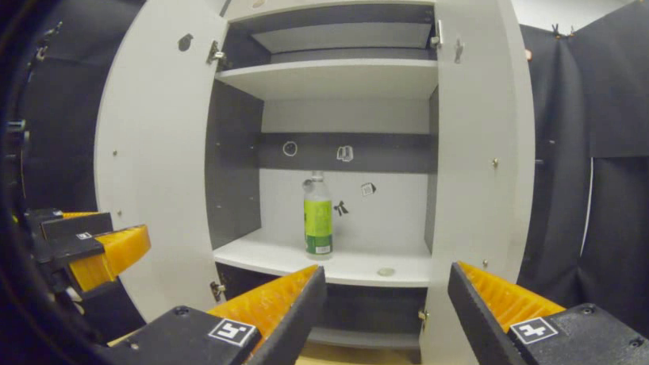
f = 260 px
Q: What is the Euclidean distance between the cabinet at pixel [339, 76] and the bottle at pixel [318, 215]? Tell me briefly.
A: Around 13.3in.
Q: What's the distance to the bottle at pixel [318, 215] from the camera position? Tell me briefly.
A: 21.2in.
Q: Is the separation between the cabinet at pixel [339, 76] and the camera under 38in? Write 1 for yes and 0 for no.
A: 1
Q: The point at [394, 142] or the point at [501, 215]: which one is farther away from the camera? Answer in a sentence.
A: The point at [394, 142] sits farther back.
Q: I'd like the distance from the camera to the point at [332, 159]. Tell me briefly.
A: Depth: 27.1in.
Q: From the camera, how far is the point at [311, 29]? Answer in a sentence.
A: I'd estimate 21.4in.
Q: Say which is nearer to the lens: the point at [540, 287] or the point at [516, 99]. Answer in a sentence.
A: Pretty sure it's the point at [516, 99].
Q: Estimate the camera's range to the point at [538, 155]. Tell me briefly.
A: Maybe 28.5in.
